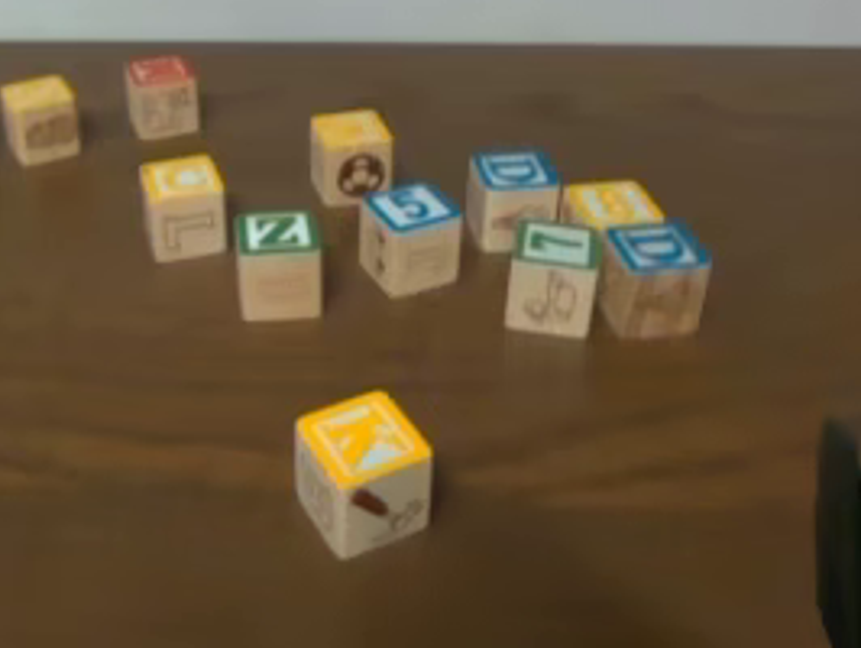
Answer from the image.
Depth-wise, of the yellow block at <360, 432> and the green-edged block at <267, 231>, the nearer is the yellow block.
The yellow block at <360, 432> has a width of 3 centimetres.
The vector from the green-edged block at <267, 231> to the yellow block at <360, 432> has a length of 11 centimetres.
